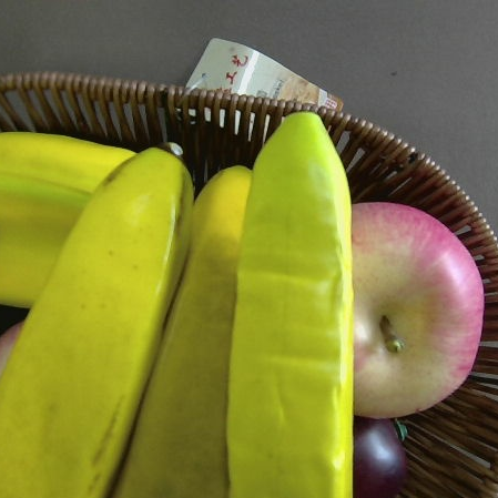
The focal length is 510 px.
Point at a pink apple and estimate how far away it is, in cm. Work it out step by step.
Position in the image: (417, 282)
Opposite edges: (417, 210), (420, 411)
Span in pixels = sqrt((420 - 417)^2 + (411 - 210)^2) = 201 px
True span: about 7.2 cm
Depth = focal length * true span / span in pixels = 510 * 7.2 / 201 = 18.3 cm
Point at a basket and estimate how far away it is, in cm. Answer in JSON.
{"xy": [461, 444], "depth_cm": 23.0}
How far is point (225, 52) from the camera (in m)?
0.247
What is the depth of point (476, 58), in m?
0.258
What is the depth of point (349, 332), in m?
0.137
